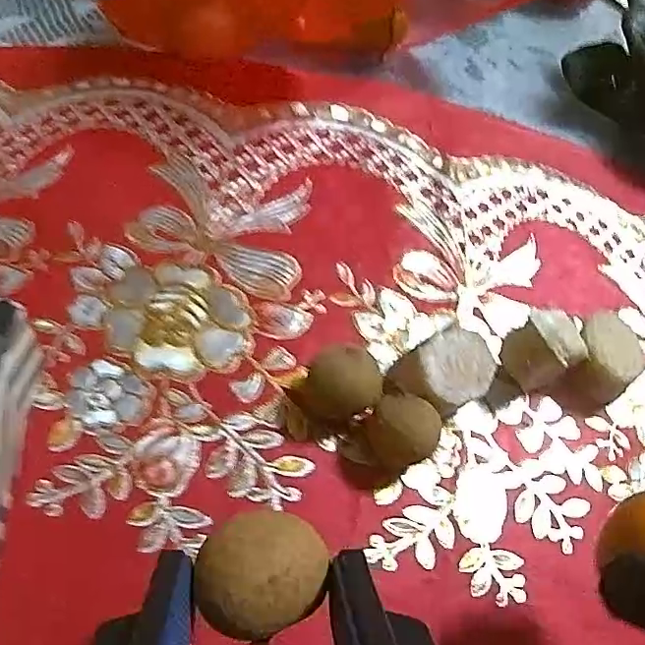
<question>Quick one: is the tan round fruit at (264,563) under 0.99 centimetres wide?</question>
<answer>No</answer>
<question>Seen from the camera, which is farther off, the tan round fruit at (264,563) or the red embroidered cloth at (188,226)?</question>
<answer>red embroidered cloth</answer>
